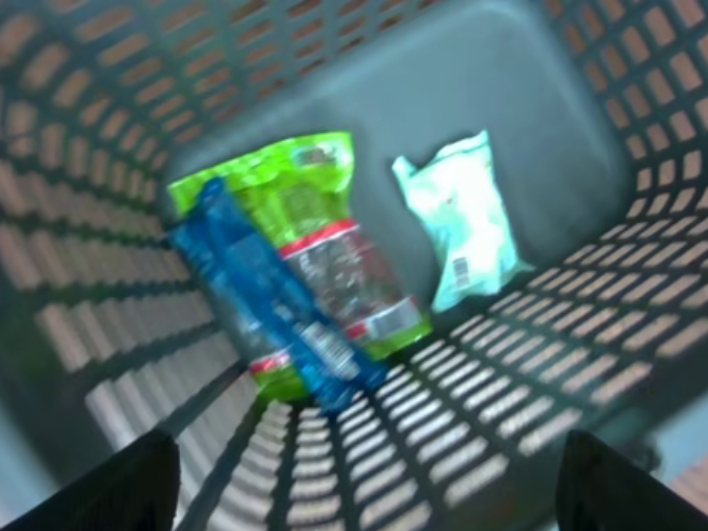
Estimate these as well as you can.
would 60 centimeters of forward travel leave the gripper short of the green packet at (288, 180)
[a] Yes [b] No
b

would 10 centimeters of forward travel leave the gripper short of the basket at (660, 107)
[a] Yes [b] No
a

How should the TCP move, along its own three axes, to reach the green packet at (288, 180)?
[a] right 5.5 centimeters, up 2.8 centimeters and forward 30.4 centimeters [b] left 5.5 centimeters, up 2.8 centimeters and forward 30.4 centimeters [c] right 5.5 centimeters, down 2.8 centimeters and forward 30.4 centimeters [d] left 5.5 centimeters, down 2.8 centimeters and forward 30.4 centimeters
d

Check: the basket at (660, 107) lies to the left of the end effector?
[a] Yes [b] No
b

